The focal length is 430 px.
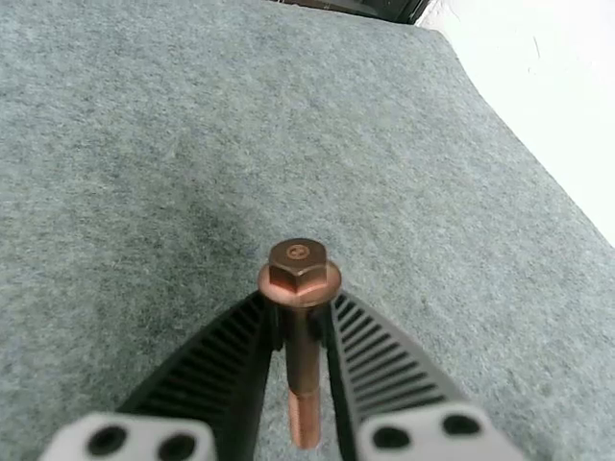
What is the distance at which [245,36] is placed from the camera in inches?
14.08

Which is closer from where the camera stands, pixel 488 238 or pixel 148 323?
pixel 148 323

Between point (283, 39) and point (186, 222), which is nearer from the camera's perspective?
point (186, 222)

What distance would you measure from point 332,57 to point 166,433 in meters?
0.381

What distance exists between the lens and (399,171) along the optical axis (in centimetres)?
33.8

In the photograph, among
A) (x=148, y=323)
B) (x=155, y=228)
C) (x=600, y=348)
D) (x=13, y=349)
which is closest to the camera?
(x=13, y=349)

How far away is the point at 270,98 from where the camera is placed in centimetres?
32.5

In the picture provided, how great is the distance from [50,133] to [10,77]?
0.045m

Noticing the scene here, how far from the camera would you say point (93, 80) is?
26.3 cm

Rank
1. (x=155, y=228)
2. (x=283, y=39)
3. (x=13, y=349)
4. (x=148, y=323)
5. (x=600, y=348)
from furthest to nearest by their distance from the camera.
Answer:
(x=283, y=39) > (x=600, y=348) > (x=155, y=228) > (x=148, y=323) > (x=13, y=349)

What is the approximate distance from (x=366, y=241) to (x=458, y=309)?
0.073 metres

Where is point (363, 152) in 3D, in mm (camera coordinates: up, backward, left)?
(62, -334, -43)

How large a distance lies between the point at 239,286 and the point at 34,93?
0.156m

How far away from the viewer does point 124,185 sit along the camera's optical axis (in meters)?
0.229

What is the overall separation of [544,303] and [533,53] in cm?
26.8

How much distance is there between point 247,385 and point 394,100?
0.355 meters

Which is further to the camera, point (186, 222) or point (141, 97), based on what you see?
point (141, 97)

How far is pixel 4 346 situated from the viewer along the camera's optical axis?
0.165 meters

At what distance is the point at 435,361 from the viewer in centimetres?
24.5

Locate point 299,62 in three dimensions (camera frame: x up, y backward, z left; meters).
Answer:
(0.144, -0.369, 0.007)

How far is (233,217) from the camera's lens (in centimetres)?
24.6

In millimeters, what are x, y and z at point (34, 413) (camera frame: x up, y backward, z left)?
(-66, -157, 99)

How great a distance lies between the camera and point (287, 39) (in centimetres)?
38.3
